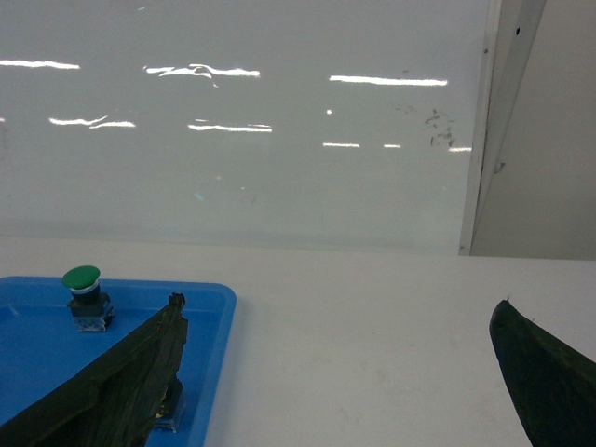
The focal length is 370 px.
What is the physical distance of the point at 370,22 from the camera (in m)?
0.57

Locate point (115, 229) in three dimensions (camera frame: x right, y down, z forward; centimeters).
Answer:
(-33.3, -0.8, 65.4)

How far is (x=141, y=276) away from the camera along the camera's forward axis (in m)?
0.55

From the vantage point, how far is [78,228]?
0.65 m

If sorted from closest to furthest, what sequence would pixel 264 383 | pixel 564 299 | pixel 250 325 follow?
pixel 264 383
pixel 250 325
pixel 564 299

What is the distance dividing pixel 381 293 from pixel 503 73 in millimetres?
379

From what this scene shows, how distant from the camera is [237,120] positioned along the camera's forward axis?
606 millimetres

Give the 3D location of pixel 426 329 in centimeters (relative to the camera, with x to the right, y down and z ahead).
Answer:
(15.6, 12.3, 48.4)

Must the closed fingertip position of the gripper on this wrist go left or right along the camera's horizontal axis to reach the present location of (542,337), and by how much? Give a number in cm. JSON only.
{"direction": "right", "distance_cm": 4.5}

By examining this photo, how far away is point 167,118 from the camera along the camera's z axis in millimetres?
607

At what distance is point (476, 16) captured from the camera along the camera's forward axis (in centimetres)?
56.5

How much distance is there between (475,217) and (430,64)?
10.37 inches

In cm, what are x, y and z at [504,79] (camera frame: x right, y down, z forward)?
(29.9, -23.3, 55.9)

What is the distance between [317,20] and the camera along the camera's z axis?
0.57 metres

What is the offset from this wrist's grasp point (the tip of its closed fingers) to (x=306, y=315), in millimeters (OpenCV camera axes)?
(-7, 85, 395)

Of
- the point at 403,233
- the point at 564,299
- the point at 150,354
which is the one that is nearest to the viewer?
the point at 150,354

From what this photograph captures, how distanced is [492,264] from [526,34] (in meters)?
0.34

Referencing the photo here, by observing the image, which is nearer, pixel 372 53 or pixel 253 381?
pixel 253 381

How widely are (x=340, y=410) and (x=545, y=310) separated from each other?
1.110ft

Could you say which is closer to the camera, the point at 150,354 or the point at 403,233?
the point at 150,354

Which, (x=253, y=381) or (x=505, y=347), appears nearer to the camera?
(x=505, y=347)

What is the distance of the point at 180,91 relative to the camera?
59.7 centimetres

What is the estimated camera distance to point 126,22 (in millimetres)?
573

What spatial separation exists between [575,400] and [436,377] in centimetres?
38.3

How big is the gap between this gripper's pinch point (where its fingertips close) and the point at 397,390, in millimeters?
349

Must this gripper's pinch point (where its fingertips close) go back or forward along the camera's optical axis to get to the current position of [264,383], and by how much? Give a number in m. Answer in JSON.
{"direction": "forward", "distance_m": 0.302}

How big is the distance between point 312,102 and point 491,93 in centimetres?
28.3
